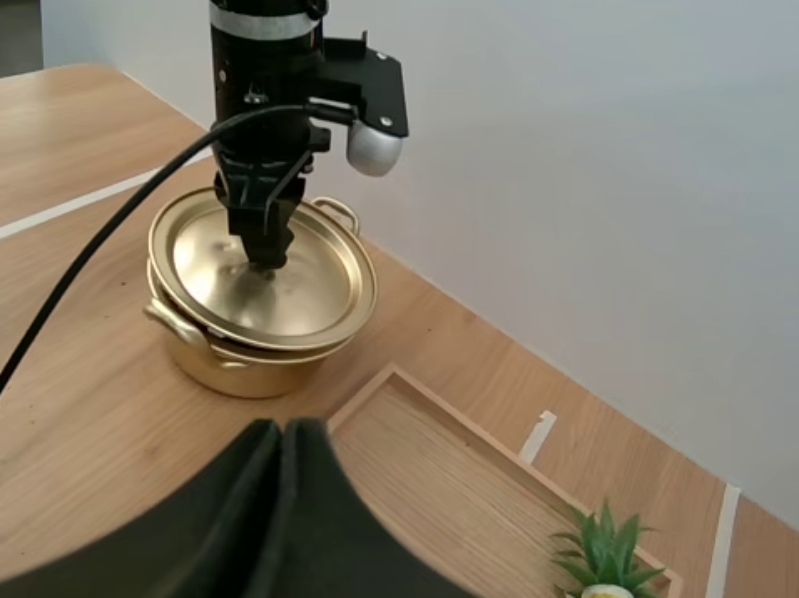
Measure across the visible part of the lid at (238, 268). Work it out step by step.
True size ≈ 16.8 cm
Opposite edges: (151, 256), (375, 288)
Size in pixels = √((375 - 151)² + (288 - 256)²) = 226 px
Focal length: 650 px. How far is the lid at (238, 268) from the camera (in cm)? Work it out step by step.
Depth = focal length · true size / size in pixels = 650 · 16.8 / 226 = 48.3 cm
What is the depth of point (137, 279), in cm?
54.7
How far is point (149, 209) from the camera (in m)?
0.62
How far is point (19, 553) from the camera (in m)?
0.36
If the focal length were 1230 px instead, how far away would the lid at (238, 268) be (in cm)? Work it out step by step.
Depth = focal length · true size / size in pixels = 1230 · 16.8 / 226 = 91.4 cm
